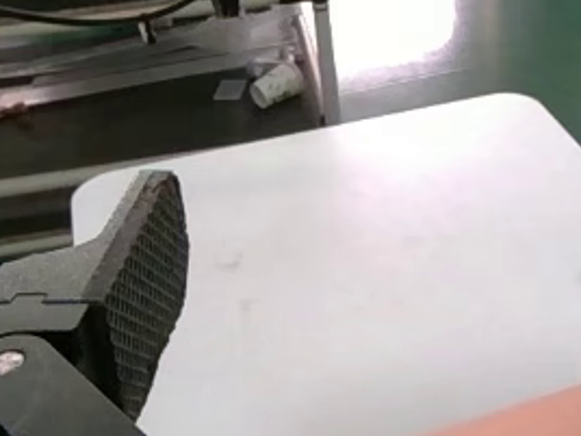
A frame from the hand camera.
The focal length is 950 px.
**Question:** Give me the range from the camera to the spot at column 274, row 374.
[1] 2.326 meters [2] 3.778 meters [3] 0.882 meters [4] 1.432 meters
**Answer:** 3

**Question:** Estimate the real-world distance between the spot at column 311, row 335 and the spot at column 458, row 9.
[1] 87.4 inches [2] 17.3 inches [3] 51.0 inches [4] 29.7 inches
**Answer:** 1

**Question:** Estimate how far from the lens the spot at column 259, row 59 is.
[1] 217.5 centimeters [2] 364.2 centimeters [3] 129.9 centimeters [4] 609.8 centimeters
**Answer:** 1

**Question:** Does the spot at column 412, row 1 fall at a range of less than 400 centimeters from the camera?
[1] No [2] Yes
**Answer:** 2

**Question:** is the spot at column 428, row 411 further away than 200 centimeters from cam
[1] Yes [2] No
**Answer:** 2

